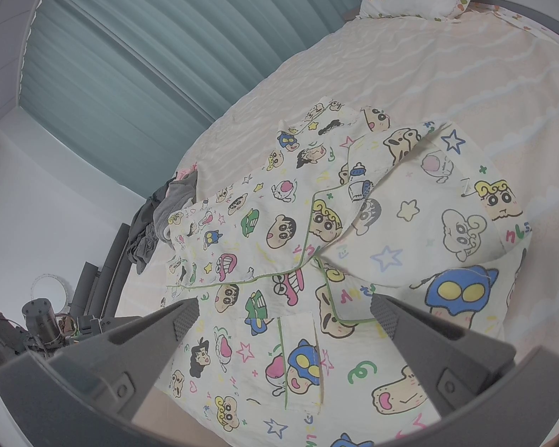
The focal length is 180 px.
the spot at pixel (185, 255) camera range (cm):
40.7
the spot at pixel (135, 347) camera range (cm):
4.5
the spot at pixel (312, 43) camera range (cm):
94.8
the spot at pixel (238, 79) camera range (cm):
116.2
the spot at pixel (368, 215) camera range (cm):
17.8
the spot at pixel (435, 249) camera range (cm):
11.5
